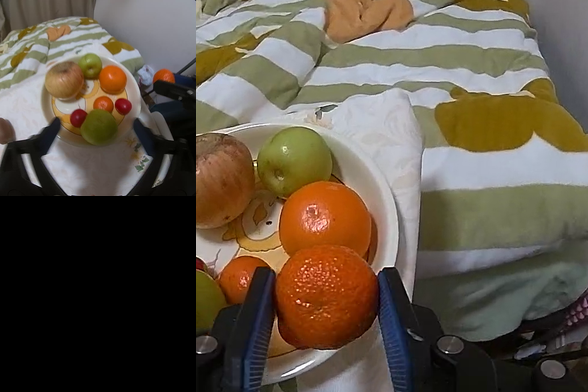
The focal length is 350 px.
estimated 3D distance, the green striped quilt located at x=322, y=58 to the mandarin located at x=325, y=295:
26.6 inches
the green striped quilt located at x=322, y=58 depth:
27.1 inches
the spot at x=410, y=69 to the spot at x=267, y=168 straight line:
19.1 inches
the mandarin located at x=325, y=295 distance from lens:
4.1 inches
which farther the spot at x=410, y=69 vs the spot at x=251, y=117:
The spot at x=410, y=69
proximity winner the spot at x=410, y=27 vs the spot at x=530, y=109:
The spot at x=530, y=109
